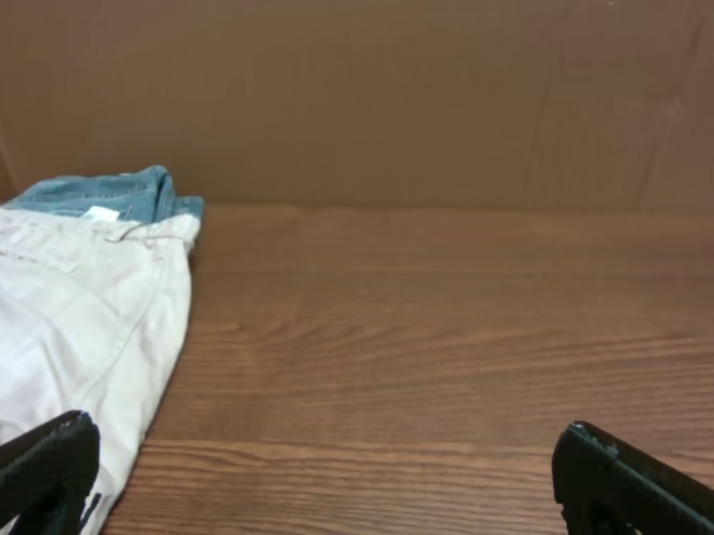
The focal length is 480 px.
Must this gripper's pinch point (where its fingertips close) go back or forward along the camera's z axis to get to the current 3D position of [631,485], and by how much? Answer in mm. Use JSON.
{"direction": "back", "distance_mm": 20}

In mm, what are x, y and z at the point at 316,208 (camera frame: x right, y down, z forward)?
(-54, -76, 626)

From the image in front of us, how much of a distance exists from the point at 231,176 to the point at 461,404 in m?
0.426

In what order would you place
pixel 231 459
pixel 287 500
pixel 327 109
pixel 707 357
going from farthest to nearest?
pixel 327 109 → pixel 707 357 → pixel 231 459 → pixel 287 500

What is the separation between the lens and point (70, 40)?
0.540 m

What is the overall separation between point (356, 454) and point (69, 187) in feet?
1.574

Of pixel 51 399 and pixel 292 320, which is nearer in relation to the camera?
pixel 51 399

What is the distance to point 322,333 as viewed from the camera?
399 mm

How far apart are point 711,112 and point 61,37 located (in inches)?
29.79

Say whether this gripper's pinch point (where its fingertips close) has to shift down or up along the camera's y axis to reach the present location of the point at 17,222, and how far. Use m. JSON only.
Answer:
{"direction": "up", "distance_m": 0.077}

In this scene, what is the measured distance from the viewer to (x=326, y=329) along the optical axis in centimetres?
40.6

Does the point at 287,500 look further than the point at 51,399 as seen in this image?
No

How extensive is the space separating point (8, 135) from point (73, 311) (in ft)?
1.323

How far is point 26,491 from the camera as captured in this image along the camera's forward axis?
0.071 metres

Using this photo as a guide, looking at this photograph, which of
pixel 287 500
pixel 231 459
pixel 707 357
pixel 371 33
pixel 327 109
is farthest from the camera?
pixel 327 109

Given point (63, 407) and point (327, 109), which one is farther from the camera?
point (327, 109)

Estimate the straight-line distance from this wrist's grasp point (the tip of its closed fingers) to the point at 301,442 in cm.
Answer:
22.3

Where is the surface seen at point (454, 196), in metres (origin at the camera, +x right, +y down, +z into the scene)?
(0.124, -0.091, 0.629)

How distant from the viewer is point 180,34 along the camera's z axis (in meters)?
0.534

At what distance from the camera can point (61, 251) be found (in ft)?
1.346

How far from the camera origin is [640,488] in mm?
73

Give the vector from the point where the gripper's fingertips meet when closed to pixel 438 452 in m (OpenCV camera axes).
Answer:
(0.056, 0.080, 0.205)

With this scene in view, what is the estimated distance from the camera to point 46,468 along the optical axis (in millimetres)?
76

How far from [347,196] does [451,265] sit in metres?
0.188

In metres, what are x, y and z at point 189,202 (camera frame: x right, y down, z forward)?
(-0.208, -0.080, 0.588)

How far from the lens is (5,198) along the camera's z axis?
64.3cm

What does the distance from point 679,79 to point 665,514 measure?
632 mm
